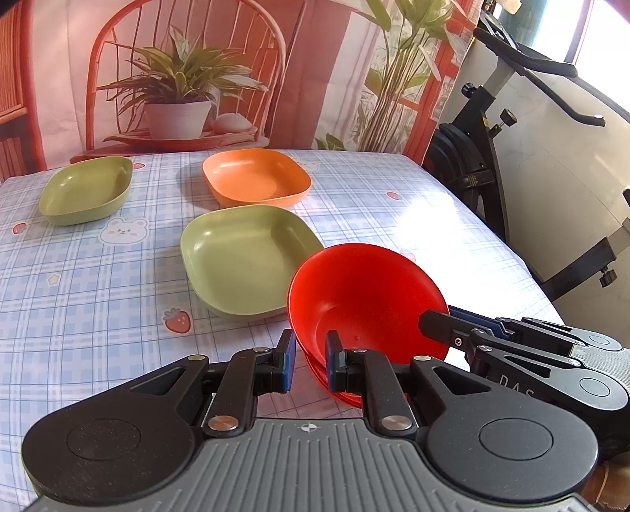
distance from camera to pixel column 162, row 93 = 0.460 m
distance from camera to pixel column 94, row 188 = 0.353 m
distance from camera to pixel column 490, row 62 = 0.803 m
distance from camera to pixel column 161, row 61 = 0.410 m
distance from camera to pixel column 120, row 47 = 0.346 m
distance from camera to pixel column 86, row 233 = 0.297 m
